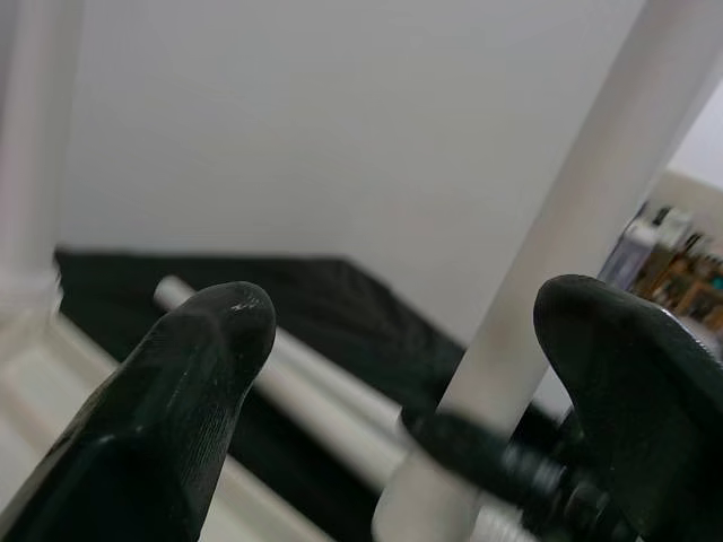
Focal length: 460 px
Q: Ranking the surface at column 241, row 309 and the surface at column 546, row 463 by distance from the camera, which comes out farther?
A: The surface at column 546, row 463
Q: Depth reading at the surface at column 38, row 370, in inches?
A: 12.3 inches
Q: As seen in the photo, which lies farther from the camera: the surface at column 202, row 499 or the surface at column 505, row 427?
A: The surface at column 505, row 427
